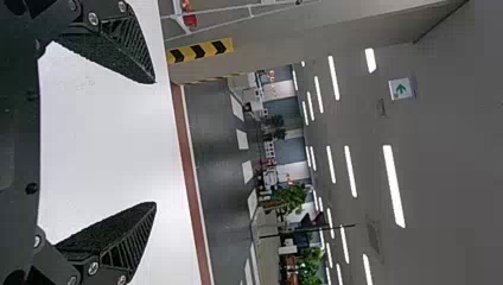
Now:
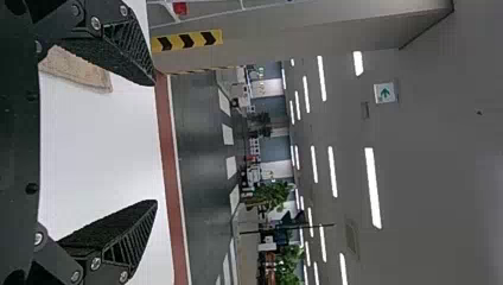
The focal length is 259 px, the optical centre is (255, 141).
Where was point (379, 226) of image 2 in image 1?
[402, 225]
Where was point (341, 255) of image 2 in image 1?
[364, 256]
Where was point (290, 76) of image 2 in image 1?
[301, 77]
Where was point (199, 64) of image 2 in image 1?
[211, 73]
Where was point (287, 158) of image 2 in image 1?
[303, 159]
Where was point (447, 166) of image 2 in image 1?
[472, 161]
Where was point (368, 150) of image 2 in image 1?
[386, 148]
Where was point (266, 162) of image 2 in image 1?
[282, 164]
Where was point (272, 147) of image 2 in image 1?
[287, 149]
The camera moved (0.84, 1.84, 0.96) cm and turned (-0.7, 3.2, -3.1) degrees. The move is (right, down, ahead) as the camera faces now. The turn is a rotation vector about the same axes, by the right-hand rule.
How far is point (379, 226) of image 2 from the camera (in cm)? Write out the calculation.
Same point in image 1: (402, 225)
Lens distortion: small
Corrected for the turn = (402, 225) rotated by (0.7, -3.2, 3.1) degrees = (378, 226)
Parallax in x = 378 - 379 = -1 px, too small to triangulate
Depth ≈ 394.0 cm
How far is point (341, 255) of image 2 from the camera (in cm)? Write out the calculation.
Same point in image 1: (364, 256)
Lens distortion: small
Corrected for the turn = (364, 256) rotated by (0.7, -3.2, 3.1) degrees = (341, 255)
Parallax in x = 341 - 341 = 0 px, too small to triangulate
Depth ≈ 631.5 cm
